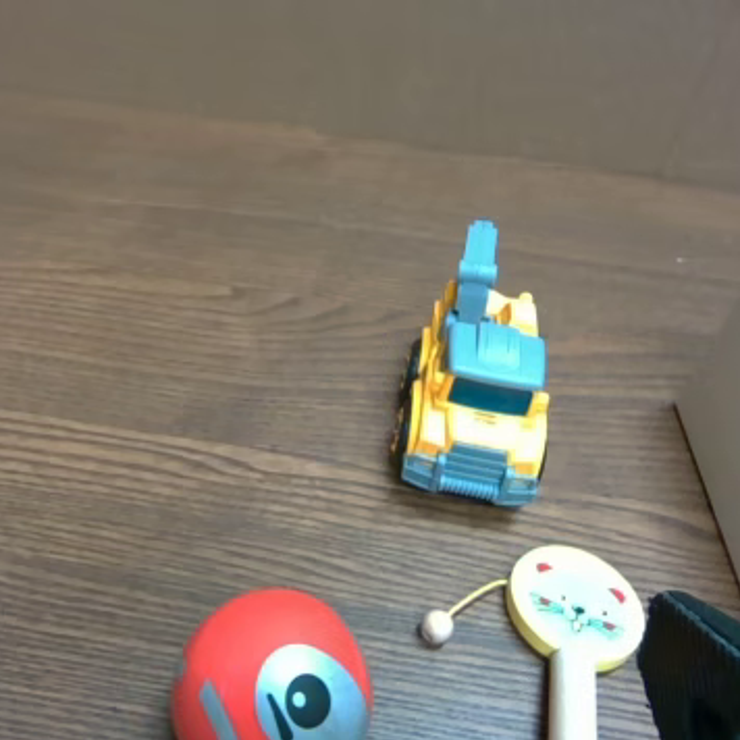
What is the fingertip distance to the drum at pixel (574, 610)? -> I'd put it at 19.1 cm.
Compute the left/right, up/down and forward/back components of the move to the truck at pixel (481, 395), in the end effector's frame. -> The gripper should go 6.5 cm to the right, 5.4 cm down and 16.9 cm forward.
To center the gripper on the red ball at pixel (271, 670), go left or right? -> left
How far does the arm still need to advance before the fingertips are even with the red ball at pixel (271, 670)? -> 5.5 cm more.
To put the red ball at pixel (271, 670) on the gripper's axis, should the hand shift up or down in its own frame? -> Go down.
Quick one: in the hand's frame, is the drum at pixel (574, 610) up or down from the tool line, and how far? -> For the arm to point straight at the drum at pixel (574, 610), its up/down shift in gripper coordinates is 11.7 cm down.
